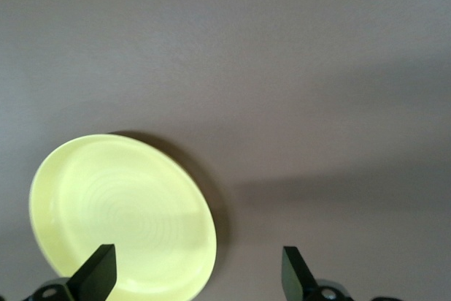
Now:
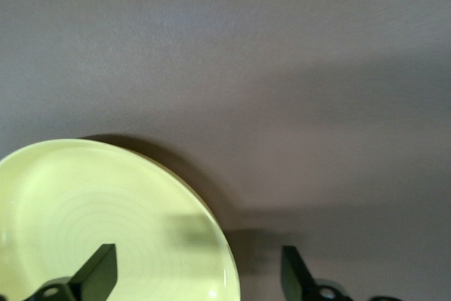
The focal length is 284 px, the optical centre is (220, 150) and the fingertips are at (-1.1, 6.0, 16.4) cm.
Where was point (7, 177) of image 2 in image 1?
[52, 167]
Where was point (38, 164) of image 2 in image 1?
[74, 156]
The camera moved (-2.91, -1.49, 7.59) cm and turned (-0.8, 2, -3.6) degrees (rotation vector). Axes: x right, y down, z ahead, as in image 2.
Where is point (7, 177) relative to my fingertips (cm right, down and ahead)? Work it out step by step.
In image 1: (52, 167)
Lens distortion: small
Corrected for the turn = (52, 167) rotated by (0.8, -2, 3.6) degrees = (38, 152)
Parallax in x = 38 - 7 = 31 px
Pixels from centre = 38 - 220 = -182 px
Depth = (focal length × move right - pixels from centre × move ahead) / parallax = (284 × (-2.91) - (-182) × 7.59) / 31 = (-826.44 - (-1381.38)) / 31 = 554.94 / 31 = 17.9 cm
Right of the camera ≈ -13.6 cm
Down from the camera ≈ 1.7 cm
Offset = (right, down, depth) - fingertips = (-13.6, 1.7, 17.9) - (-1.1, 6.0, 16.4) = (-12.5, -4.3, 1.5) cm
Between the fingers? no
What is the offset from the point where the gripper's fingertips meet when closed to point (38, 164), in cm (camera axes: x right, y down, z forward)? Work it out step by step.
In image 1: (74, 156)
Lens distortion: small
Corrected for the turn = (74, 156) rotated by (0.8, -2, 3.6) degrees = (61, 142)
Parallax in x = 61 - 38 = 23 px
Pixels from centre = 61 - 220 = -159 px
Depth = (focal length × move right - pixels from centre × move ahead) / parallax = (284 × (-2.91) - (-159) × 7.59) / 23 = (-826.44 - (-1206.81)) / 23 = 380.37 / 23 = 16.5 cm
Right of the camera ≈ -10.8 cm
Down from the camera ≈ 0.9 cm
Offset = (right, down, depth) - fingertips = (-10.8, 0.9, 16.5) - (-1.1, 6.0, 16.4) = (-9.7, -5.1, 0.1) cm
Between the fingers? no
